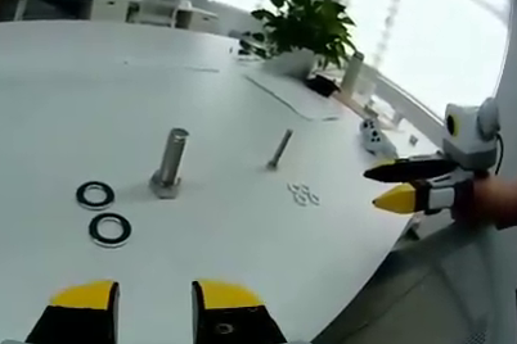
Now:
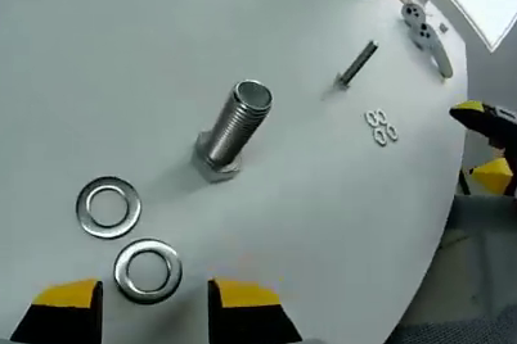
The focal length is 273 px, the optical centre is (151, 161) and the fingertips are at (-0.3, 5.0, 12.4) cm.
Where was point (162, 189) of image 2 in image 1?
[128, 195]
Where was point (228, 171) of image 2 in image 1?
[169, 189]
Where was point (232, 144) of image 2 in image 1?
[170, 167]
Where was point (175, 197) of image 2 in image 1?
[135, 200]
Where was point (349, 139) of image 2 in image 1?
[271, 196]
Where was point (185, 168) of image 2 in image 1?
[144, 188]
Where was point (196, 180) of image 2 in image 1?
[150, 195]
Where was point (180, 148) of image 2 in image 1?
[144, 179]
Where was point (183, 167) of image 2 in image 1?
[143, 187]
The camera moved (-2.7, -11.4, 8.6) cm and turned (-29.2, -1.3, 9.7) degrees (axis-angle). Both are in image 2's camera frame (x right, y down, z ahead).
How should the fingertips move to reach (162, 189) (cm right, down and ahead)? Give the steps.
In image 1: (128, 195)
Lens distortion: small
With the camera's turn undone = (128, 195) rotated by (29.2, 1.3, -9.7) degrees = (127, 54)
Parallax in y = 54 - 189 = -135 px
Pixels from centre = 54 - 161 = -107 px
Depth = (focal length * move down - pixels from centre * move ahead) / parallax = (273 * (-11.4) - (-107) * 8.6) / (-135) = (-3112.2 - (-920.2)) / (-135) = -2192 / (-135) = 16.2 cm
Right of the camera = (x - centre x) * depth / focal length = (162 - 151) * 16.2 / 273 = 0.7 cm
Down from the camera = (y - centre y) * depth / focal length = (189 - 161) * 16.2 / 273 = 1.7 cm
From the fingertips = (right, down, depth) - fingertips = (0.7, 1.7, 16.2) - (-0.3, 5.0, 12.4) = (1.0, -3.3, 3.8) cm
If I closed now, would that point be between the fingertips? no
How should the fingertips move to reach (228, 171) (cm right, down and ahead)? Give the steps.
In image 1: (169, 189)
Lens distortion: small
With the camera's turn undone = (169, 189) rotated by (29.2, 1.3, -9.7) degrees = (169, 39)
Parallax in y = 39 - 171 = -132 px
Pixels from centre = 39 - 161 = -122 px
Depth = (focal length * move down - pixels from centre * move ahead) / parallax = (273 * (-11.4) - (-122) * 8.6) / (-132) = (-3112.2 - (-1049.2)) / (-132) = -2063 / (-132) = 15.6 cm
Right of the camera = (x - centre x) * depth / focal length = (228 - 151) * 15.6 / 273 = 4.4 cm
Down from the camera = (y - centre y) * depth / focal length = (171 - 161) * 15.6 / 273 = 0.6 cm
From the fingertips = (right, down, depth) - fingertips = (4.4, 0.6, 15.6) - (-0.3, 5.0, 12.4) = (4.7, -4.4, 3.2) cm
If I closed now, would that point be between the fingertips? no
